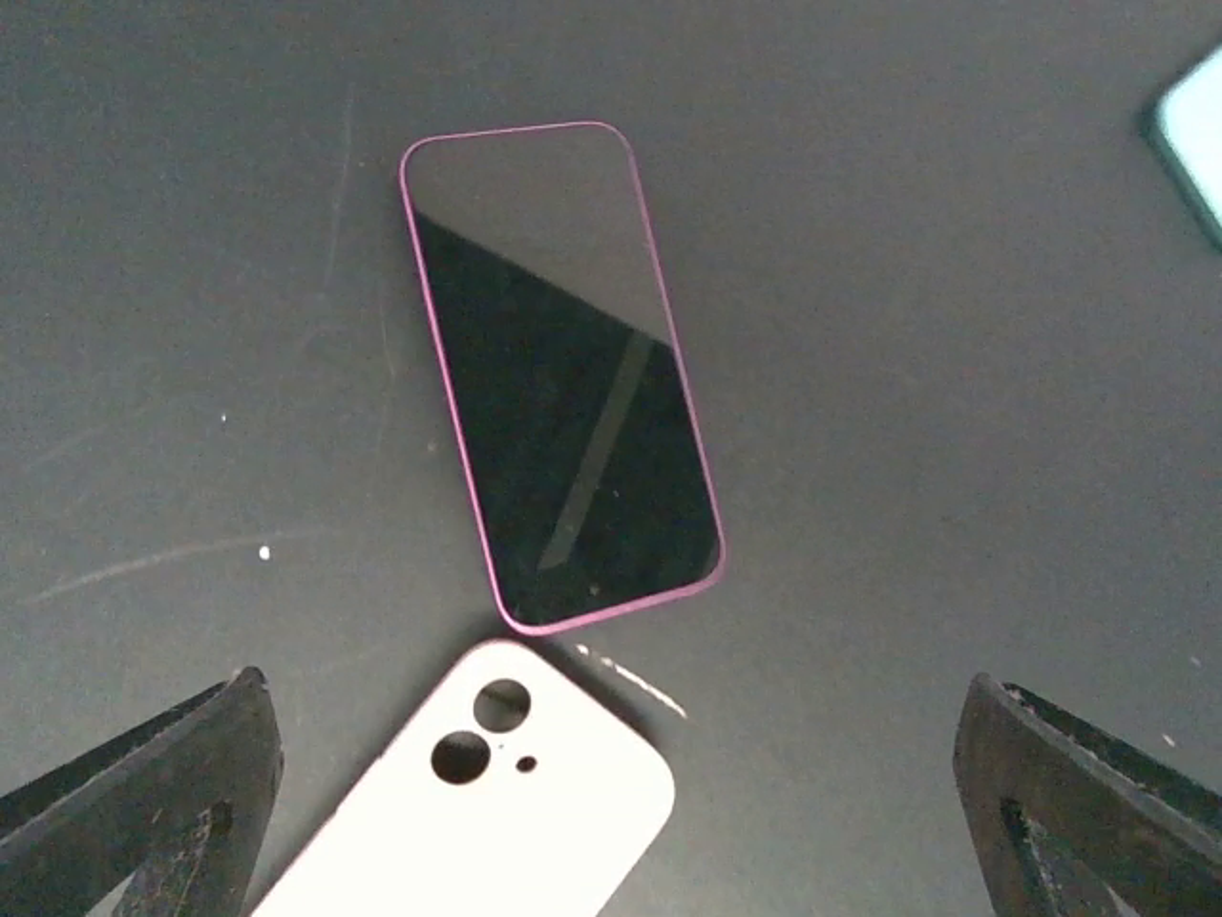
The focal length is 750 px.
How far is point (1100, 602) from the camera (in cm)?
27.7
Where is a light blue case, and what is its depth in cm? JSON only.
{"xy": [1190, 109], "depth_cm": 29.4}
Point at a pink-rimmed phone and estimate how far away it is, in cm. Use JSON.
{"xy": [527, 220], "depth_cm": 23.4}
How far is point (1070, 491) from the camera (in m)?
0.28
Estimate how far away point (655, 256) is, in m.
0.24
